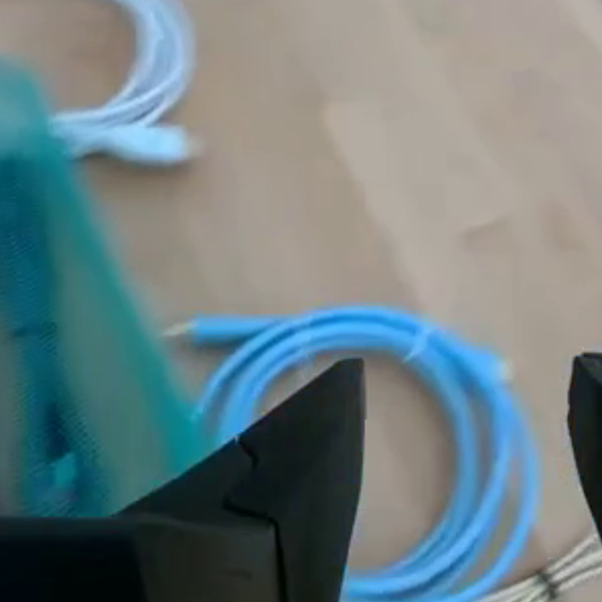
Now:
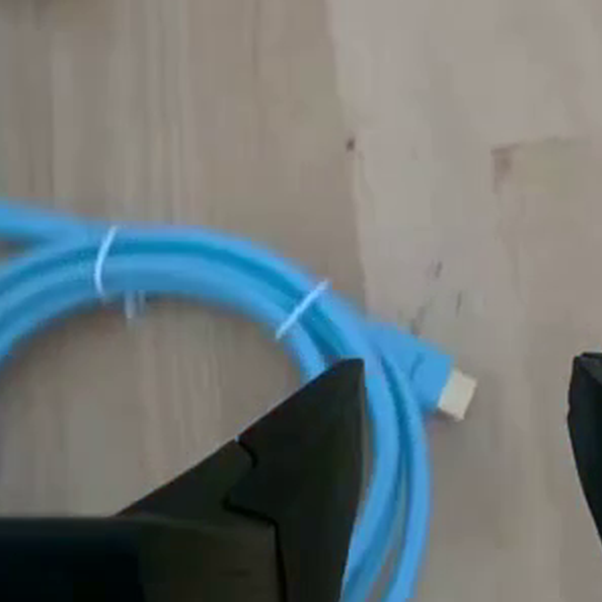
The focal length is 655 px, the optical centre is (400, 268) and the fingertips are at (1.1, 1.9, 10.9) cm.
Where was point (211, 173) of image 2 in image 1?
[318, 278]
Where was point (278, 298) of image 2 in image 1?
[405, 337]
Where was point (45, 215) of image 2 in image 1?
[246, 320]
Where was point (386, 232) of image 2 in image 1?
[432, 293]
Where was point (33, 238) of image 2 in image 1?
[245, 335]
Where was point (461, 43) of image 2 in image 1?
[425, 172]
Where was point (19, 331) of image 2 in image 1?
[256, 394]
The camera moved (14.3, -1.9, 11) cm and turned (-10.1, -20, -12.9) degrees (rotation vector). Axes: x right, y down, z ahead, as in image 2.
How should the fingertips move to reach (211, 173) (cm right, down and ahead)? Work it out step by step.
Match in image 1: (318, 278)
Lens distortion: small
Without the rotation = (318, 278) rotated by (10.1, 20, 12.9) degrees = (562, 168)
Shift in x = 562 - 211 = 351 px
Pixels from centre = 562 - 400 = 162 px
Depth = (focal length · move right - pixels from centre · move ahead) / shift = (655 · 14.3 - 162 · 11) / 351 = (9366.5 - 1782) / 351 = 7584.5 / 351 = 21.6 cm
Right of the camera = (x - centre x) · depth / focal length = (211 - 400) · 21.6 / 655 = -6.2 cm
Down from the camera = (y - centre y) · depth / focal length = (173 - 268) · 21.6 / 655 = -3.1 cm
From the fingertips = (right, down, depth) - fingertips = (-6.2, -3.1, 21.6) - (1.1, 1.9, 10.9) = (-7.3, -5.0, 10.7) cm
If I closed now, would that point be between the fingertips? no
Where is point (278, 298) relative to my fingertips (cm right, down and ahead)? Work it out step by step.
Match in image 1: (405, 337)
Lens distortion: small
Without the rotation = (405, 337) rotated by (10.1, 20, 12.9) degrees = (639, 248)
Shift in x = 639 - 278 = 361 px
Pixels from centre = 639 - 400 = 239 px
Depth = (focal length · move right - pixels from centre · move ahead) / shift = (655 · 14.3 - 239 · 11) / 361 = (9366.5 - 2629) / 361 = 6737.5 / 361 = 18.7 cm
Right of the camera = (x - centre x) · depth / focal length = (278 - 400) · 18.7 / 655 = -3.5 cm
Down from the camera = (y - centre y) · depth / focal length = (298 - 268) · 18.7 / 655 = 0.9 cm
From the fingertips = (right, down, depth) - fingertips = (-3.5, 0.9, 18.7) - (1.1, 1.9, 10.9) = (-4.6, -1.0, 7.8) cm
If I closed now, would that point be between the fingertips? no
